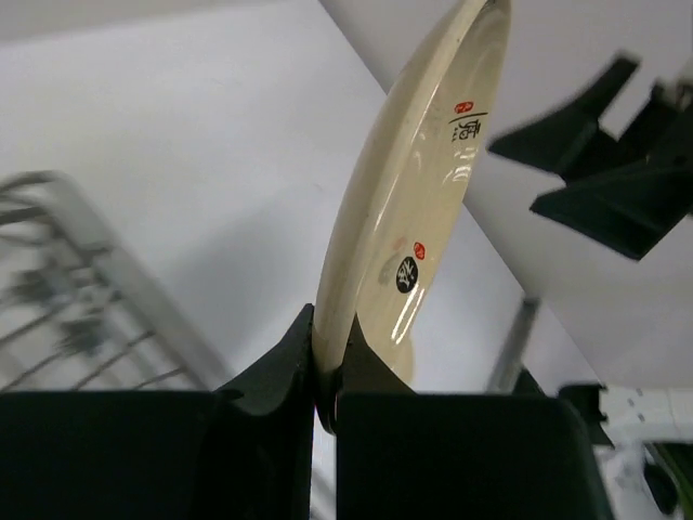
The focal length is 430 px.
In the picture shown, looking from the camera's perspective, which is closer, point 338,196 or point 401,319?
point 401,319

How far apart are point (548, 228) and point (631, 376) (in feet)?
1.25

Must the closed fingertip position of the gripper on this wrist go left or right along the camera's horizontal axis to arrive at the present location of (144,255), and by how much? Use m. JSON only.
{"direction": "left", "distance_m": 0.193}

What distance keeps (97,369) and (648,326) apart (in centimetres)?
89.5

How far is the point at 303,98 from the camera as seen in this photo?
63.5 centimetres

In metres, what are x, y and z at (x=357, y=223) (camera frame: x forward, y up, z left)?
(0.092, 0.009, -0.002)

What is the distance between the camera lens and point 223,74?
1.819 feet

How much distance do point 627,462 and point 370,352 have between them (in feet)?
3.41

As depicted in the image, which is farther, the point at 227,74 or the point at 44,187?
the point at 227,74

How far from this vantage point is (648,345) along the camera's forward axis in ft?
2.68

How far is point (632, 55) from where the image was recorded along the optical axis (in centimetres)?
58.5

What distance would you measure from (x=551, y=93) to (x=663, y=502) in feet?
2.89

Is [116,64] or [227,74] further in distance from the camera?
[227,74]

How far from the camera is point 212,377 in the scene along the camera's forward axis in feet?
1.38

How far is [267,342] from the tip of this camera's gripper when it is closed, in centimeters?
33.8

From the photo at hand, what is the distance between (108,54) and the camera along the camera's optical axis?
46.3cm

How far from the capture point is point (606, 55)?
0.60m

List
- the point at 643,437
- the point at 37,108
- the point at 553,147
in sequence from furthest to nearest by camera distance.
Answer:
the point at 643,437 → the point at 37,108 → the point at 553,147

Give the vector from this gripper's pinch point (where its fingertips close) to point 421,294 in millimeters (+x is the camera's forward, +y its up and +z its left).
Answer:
(71, 1, -45)

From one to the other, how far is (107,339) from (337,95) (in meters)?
0.50

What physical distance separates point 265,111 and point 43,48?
250mm

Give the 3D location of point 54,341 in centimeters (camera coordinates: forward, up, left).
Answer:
(34.8, -6.5, 24.2)

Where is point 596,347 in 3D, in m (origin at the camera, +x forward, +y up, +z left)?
(0.877, -0.173, -0.519)

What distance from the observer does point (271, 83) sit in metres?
0.60

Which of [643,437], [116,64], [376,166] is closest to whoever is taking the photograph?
[376,166]

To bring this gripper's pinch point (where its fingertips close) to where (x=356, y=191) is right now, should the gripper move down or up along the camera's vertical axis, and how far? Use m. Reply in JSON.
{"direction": "up", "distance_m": 0.033}

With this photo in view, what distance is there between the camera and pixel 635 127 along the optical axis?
0.30m
